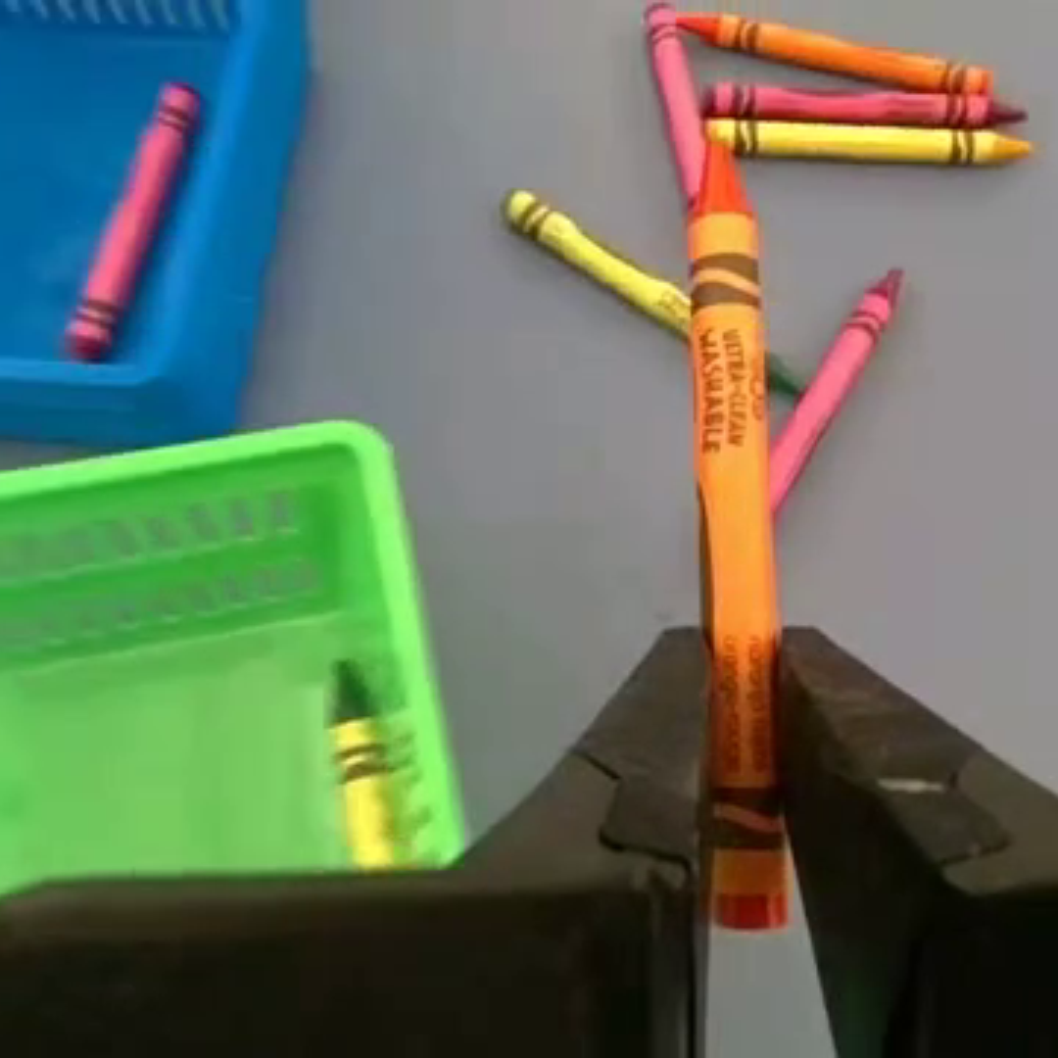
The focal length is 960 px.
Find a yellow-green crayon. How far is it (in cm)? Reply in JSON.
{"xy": [539, 221], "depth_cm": 24.4}
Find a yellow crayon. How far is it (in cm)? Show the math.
Location: (753, 136)
Opposite edges: (709, 136), (1029, 150)
Apparent size = √((1029 - 709)² + (150 - 136)²) = 320 px
Physical size ≈ 8.9 cm
Distance from the camera = focal length · physical size / apparent size = 960 · 8.9 / 320 = 26.7 cm
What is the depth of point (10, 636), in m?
0.201
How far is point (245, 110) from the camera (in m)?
0.197
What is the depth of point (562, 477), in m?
0.226
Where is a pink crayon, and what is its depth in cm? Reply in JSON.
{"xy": [133, 224], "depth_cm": 23.4}
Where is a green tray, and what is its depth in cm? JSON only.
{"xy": [27, 648], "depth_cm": 20.3}
